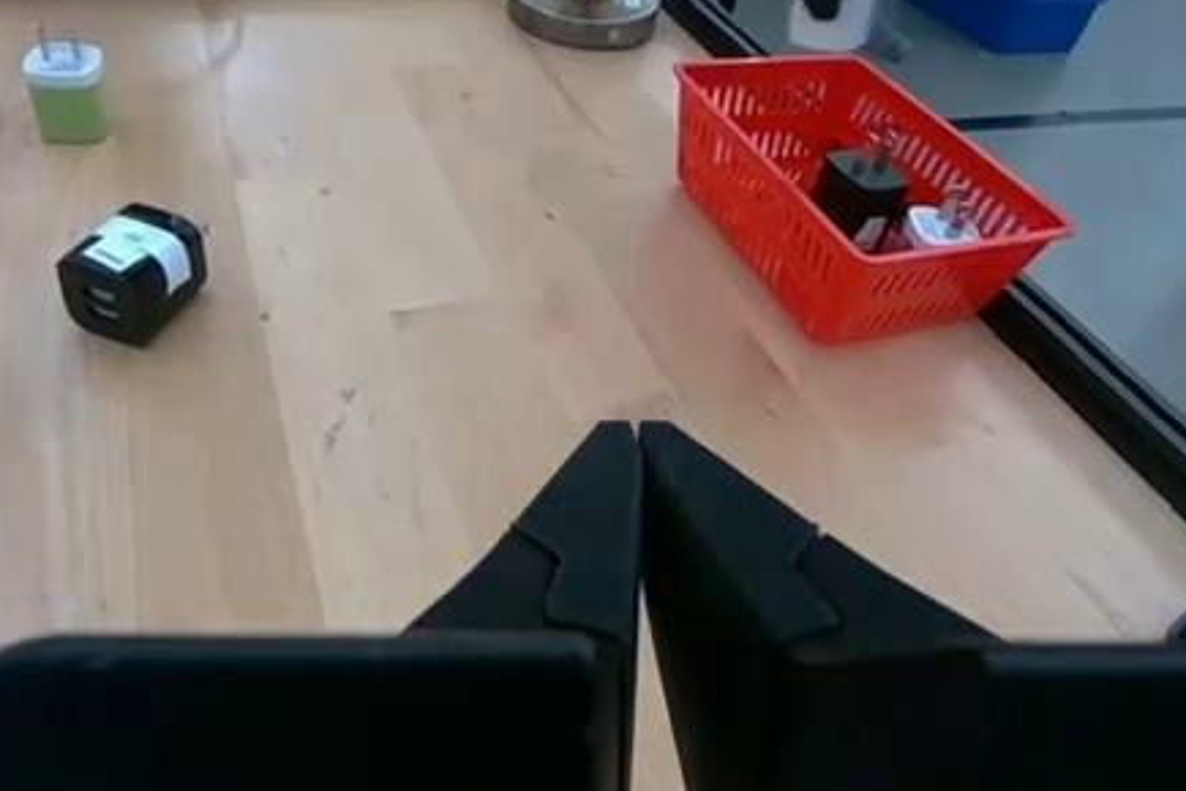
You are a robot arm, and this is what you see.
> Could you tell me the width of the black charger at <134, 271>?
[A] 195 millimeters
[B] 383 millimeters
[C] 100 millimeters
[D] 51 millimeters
[D]
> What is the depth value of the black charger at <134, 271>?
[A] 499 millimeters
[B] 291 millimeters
[B]
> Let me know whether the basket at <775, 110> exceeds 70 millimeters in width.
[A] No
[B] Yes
[B]
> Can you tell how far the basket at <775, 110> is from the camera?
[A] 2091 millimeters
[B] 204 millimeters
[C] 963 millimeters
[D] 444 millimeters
[D]
